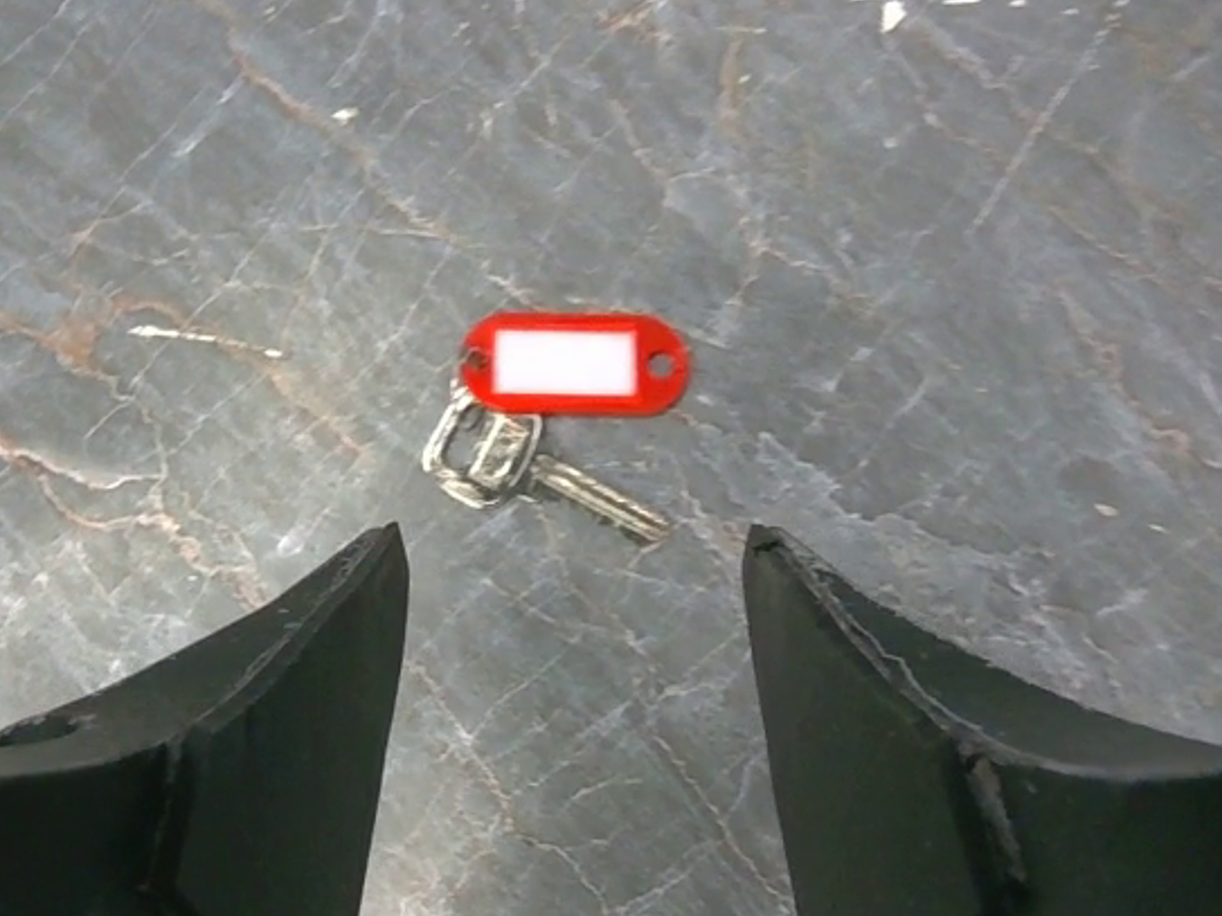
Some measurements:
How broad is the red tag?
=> 2.1 cm
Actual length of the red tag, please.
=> 4.9 cm
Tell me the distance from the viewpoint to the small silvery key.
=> 20.8 cm
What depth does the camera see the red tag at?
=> 20.9 cm
